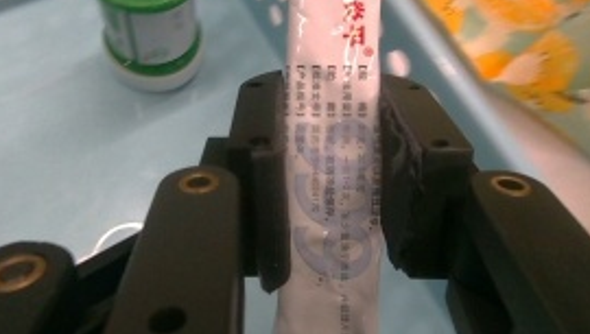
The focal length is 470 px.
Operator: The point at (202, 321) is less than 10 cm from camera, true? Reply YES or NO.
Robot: YES
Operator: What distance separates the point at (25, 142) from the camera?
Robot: The point at (25, 142) sits about 18.6 cm away.
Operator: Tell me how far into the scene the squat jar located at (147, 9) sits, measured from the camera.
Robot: Around 15.2 cm.
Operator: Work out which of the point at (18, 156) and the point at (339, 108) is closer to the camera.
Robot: The point at (339, 108) is the nearer one.
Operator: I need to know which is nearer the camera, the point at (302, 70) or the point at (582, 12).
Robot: I'd say the point at (302, 70).
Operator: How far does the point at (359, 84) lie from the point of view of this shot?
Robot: Its depth is about 9.7 cm.
